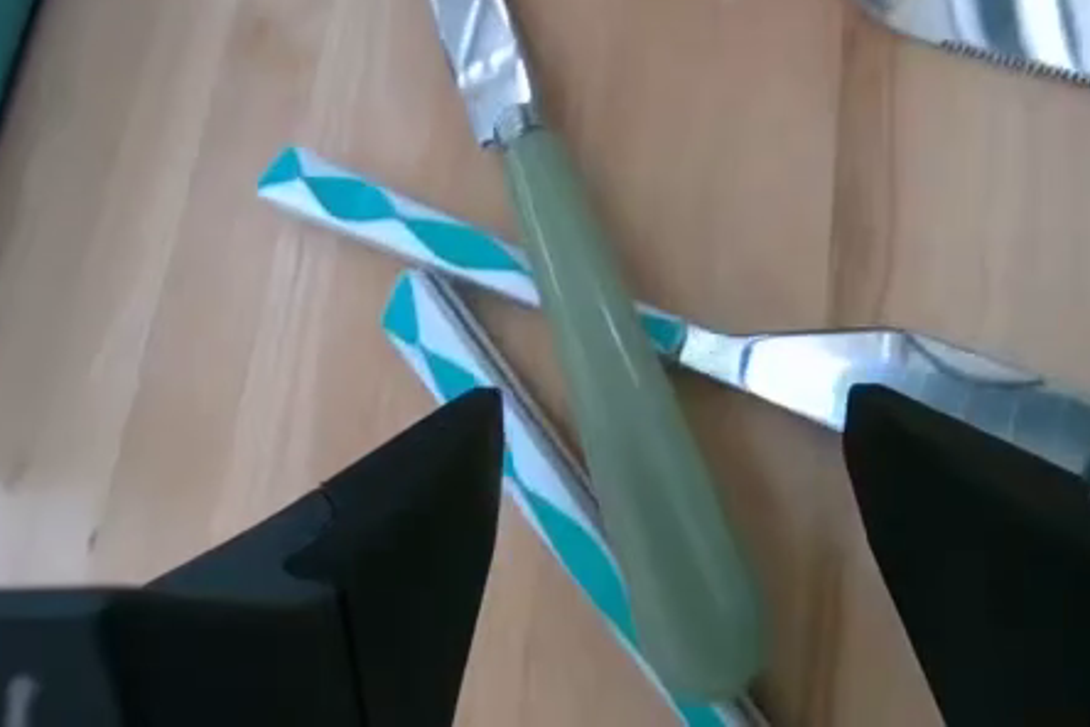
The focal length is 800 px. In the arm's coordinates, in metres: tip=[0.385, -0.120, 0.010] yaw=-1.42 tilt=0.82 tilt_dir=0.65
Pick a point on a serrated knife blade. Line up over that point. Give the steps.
Serrated knife blade: at (1056, 3)
Spot straight below the gripper: (702, 445)
Gap right in the image ≈ 0.058 m
Gap up in the image ≈ 0.062 m
Image right, in the arm's axes = (cos(yaw), sin(yaw)) = (cos(-1.42), sin(-1.42)) = (0.150, -0.989)
Image up, in the arm's axes = (-sin(yaw), cos(yaw)) = (0.989, 0.150)
Move = gap right · image right + gap up · image up = 0.058 · (0.150, -0.989) + 0.062 · (0.989, 0.150) = (0.070, -0.048) m
New position = tip + move = (0.385, -0.120) + (0.070, -0.048) = (0.455, -0.168) m
Distance to move = √(0.070² + (-0.048)²) = 0.085 m
Already lined up (within 0.02 m)? 0.085 ≥ 0.02, so no
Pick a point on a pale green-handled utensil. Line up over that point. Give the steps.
Pale green-handled utensil: at (602, 374)
Spot straight below the gripper: (702, 445)
Gap right in the image ≈ -0.015 m
Gap up in the image ≈ 0.011 m
Image right, in the arm's axes = (cos(yaw), sin(yaw)) = (cos(-1.42), sin(-1.42)) = (0.150, -0.989)
Image up, in the arm's axes = (-sin(yaw), cos(yaw)) = (0.989, 0.150)
Move = gap right · image right + gap up · image up = -0.015 · (0.150, -0.989) + 0.011 · (0.989, 0.150) = (0.009, 0.016) m
New position = tip + move = (0.385, -0.120) + (0.009, 0.016) = (0.394, -0.104) m
Distance to move = √(0.009² + 0.016²) = 0.018 m
Already lined up (within 0.02 m)? 0.018 < 0.02, so yes
